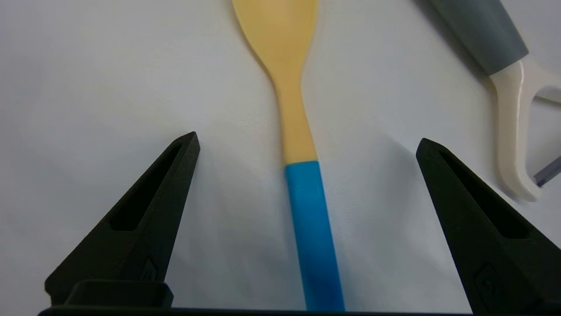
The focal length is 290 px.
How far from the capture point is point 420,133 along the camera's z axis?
145mm

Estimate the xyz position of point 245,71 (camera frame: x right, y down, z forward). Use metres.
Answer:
(-0.005, -0.048, 0.139)

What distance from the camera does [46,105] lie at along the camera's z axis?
12.1cm

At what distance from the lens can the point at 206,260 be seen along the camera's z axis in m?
0.130

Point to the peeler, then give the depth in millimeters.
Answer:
[508,101], 143 millimeters

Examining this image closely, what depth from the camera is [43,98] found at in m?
0.120

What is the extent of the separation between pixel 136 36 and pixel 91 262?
10.8cm

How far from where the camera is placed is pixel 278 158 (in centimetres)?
13.6

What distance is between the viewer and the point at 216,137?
134 mm

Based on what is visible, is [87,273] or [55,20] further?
[55,20]

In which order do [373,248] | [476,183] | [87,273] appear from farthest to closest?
[373,248]
[476,183]
[87,273]

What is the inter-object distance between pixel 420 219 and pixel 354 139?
54 millimetres

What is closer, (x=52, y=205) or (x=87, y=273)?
(x=87, y=273)

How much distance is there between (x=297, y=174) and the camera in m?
0.127

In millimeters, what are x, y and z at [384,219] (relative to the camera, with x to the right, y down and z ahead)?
(65, 26, 140)

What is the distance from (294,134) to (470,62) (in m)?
0.116

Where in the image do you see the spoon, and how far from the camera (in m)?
(303, 176), 0.127 m

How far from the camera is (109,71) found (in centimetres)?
12.8

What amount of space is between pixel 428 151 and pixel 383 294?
0.245 ft
